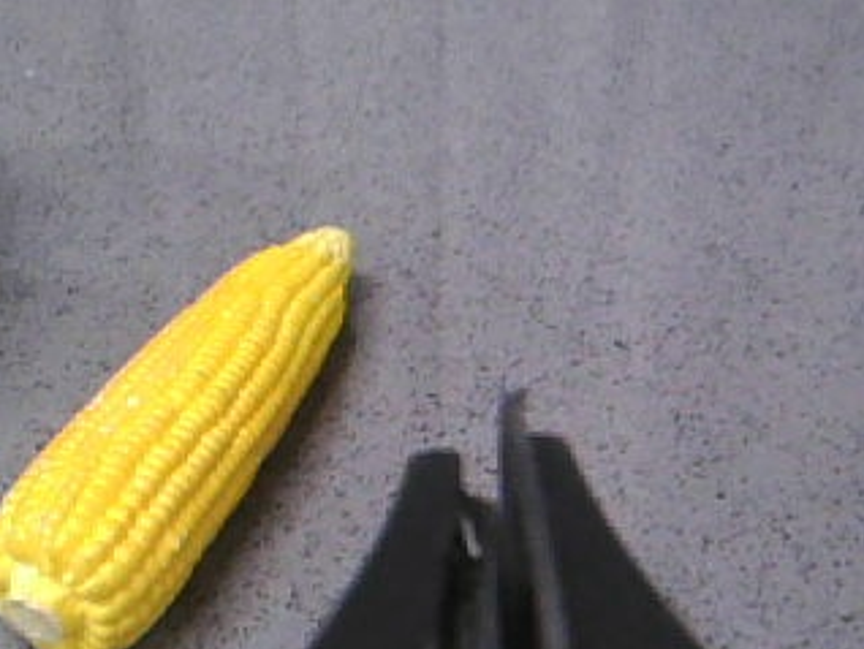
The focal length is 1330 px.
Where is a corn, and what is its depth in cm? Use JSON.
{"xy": [104, 528], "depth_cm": 33.5}
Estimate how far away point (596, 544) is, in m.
0.094
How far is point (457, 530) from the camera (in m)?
0.096
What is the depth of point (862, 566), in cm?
39.0
